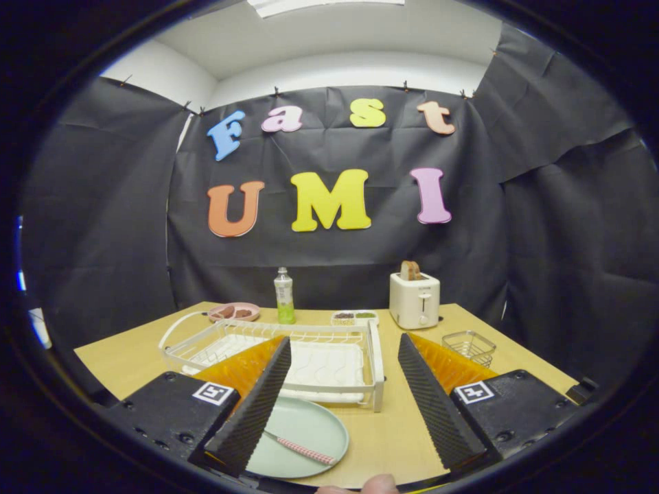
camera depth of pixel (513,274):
75.4 centimeters
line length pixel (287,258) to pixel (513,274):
105.2 centimeters
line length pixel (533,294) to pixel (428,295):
55.3 centimeters
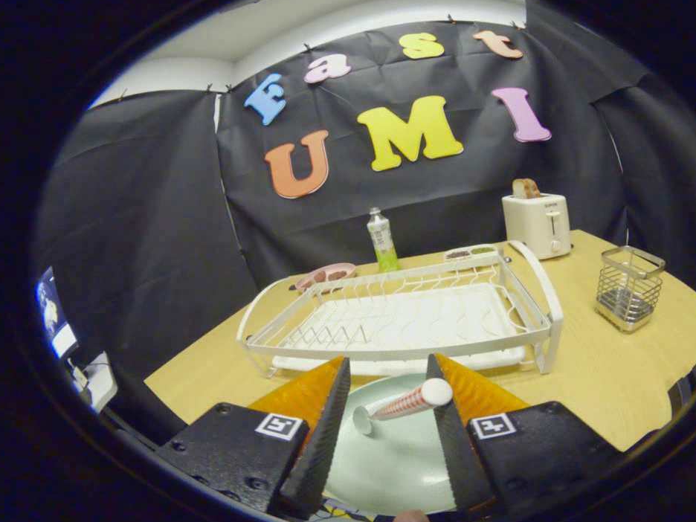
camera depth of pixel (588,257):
35.1 centimeters
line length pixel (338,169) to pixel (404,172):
25.3 centimeters
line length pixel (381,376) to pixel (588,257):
56.6 centimeters
